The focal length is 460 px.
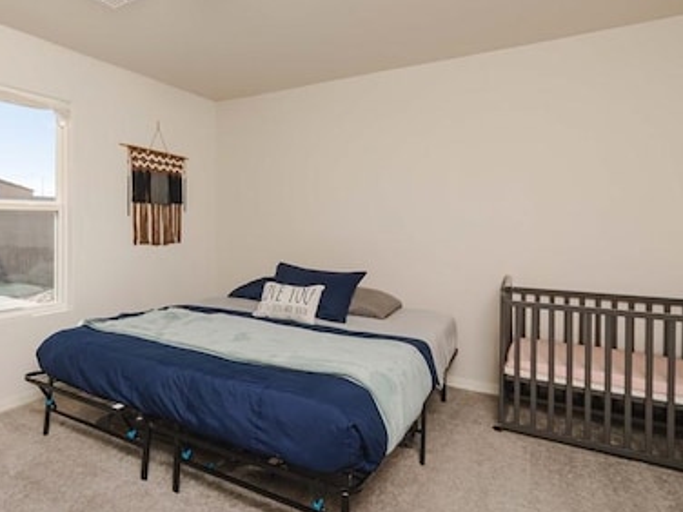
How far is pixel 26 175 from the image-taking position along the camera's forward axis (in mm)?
2796

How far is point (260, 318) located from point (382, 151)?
1.73 meters

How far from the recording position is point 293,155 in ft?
13.7

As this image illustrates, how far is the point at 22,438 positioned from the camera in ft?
7.87

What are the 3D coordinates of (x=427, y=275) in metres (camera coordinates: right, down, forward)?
(0.63, 0.13, 3.79)

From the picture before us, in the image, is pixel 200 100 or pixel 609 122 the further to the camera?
pixel 200 100

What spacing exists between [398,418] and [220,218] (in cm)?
311

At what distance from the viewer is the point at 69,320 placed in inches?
121

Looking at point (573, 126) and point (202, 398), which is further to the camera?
point (573, 126)

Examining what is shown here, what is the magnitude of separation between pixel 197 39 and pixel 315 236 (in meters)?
1.94

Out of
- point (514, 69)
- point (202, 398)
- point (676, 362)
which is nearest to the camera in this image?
point (202, 398)

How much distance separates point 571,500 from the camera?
7.66 ft

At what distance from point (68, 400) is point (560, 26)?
3.99 meters

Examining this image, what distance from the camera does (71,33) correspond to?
2.66m

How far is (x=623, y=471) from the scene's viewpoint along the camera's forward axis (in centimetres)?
264

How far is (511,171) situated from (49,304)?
3417mm

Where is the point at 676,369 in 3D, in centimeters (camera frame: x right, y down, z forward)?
(167, 56, 279)

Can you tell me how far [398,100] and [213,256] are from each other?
7.69ft

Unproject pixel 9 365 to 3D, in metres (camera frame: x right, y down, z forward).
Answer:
(-2.15, 0.72, 2.73)

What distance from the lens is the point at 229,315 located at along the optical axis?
122 inches

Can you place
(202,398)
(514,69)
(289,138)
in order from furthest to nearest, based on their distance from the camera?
(289,138)
(514,69)
(202,398)

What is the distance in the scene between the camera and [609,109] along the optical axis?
324 cm

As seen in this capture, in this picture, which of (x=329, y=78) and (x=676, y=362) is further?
(x=329, y=78)
